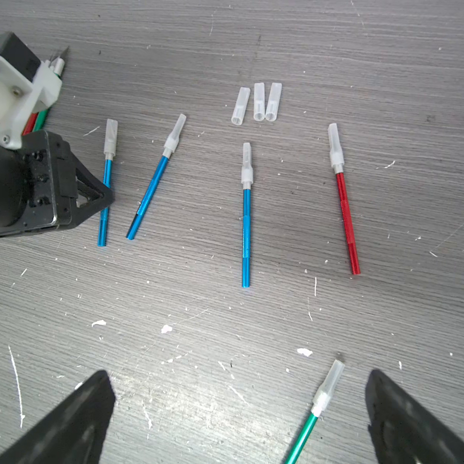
**I'd like to know the vertical offset, gripper frame, from my fingers' line to the translucent whitish protective cap at [244, 94]. (Unit: centimetres) No need to be exact.**
Shift 9 cm up to line up.

**Is the translucent whitish protective cap at [244, 94] still farther away than 10 cm along the line the tool tip is pointing?**
yes

